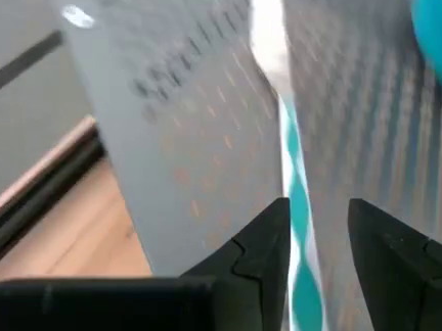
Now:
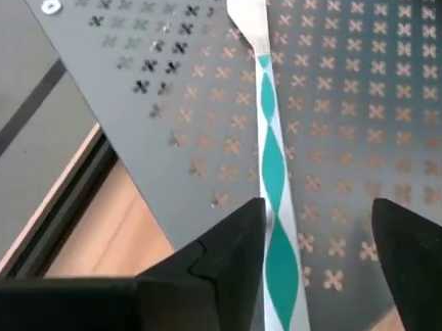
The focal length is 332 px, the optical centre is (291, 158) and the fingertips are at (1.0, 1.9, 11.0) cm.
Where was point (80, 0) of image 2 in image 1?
[114, 21]
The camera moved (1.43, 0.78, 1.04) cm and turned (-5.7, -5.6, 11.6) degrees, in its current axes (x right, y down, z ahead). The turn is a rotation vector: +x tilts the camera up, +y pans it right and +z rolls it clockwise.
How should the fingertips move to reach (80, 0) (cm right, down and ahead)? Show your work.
Match in image 1: (114, 21)
Lens distortion: small
Corrected for the turn = (114, 21) rotated by (5.7, 5.6, -11.6) degrees = (121, 25)
Disparity in x = 121 - 80 = 41 px
Pixels from centre = 121 - 291 = -170 px
Depth = (focal length * move right - pixels from centre * move ahead) / disparity = (332 * 1.43 - (-170) * 1.04) / 41 = (474.76 - (-176.8)) / 41 = 651.56 / 41 = 15.9 cm
Right of the camera: about -10.2 cm
Down from the camera: about -7.7 cm
From the fingertips = (right, down, depth) - fingertips = (-10.2, -7.7, 15.9) - (1.0, 1.9, 11.0) = (-11.2, -9.6, 4.9) cm
Between the fingers? no
